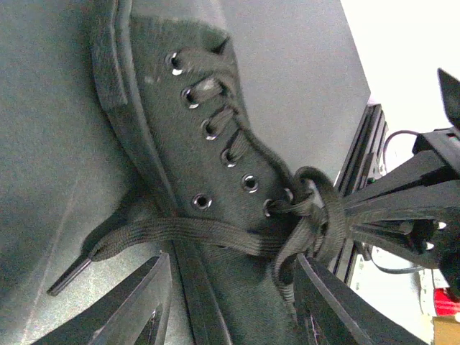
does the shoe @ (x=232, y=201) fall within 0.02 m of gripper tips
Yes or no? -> no
